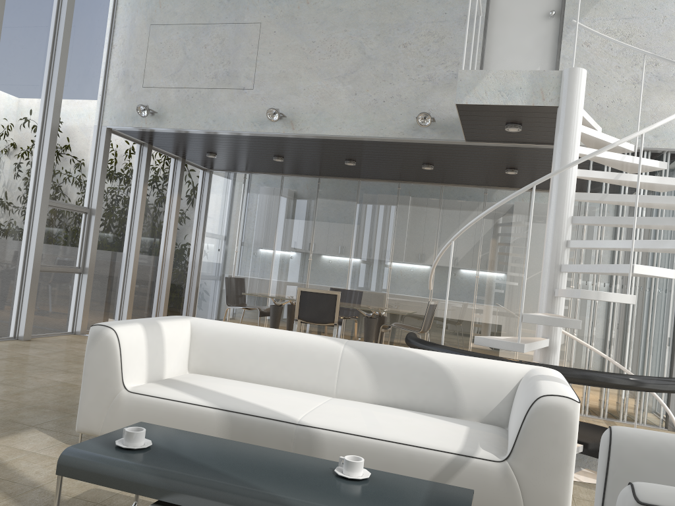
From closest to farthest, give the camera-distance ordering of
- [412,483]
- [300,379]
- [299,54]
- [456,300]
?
[412,483], [300,379], [299,54], [456,300]

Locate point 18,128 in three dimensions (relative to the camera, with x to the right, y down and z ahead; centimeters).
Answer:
(-347, -135, 636)

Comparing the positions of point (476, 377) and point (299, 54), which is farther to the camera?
point (299, 54)

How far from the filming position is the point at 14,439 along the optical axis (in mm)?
3277

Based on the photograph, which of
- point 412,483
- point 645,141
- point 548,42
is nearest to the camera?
point 412,483

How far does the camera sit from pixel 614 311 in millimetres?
5799

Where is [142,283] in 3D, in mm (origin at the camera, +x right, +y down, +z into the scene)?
(-2935, 460, 8777)

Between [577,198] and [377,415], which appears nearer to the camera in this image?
[377,415]

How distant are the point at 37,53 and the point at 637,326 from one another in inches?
279

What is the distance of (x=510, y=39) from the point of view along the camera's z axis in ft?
20.5

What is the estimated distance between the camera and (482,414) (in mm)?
3314

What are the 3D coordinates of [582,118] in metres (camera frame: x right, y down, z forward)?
(2.00, -1.10, 4.77)

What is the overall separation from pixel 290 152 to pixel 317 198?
1.76 meters

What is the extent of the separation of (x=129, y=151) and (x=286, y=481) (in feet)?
23.3

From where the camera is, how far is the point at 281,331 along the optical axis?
12.6 feet

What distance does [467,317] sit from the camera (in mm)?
8782

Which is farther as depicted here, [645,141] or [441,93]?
[441,93]

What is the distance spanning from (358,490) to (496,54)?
17.9ft

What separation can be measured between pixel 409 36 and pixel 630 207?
299 centimetres

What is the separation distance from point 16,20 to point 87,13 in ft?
3.71

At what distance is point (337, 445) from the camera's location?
283 cm

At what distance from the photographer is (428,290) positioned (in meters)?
9.02

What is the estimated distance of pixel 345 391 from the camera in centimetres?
354
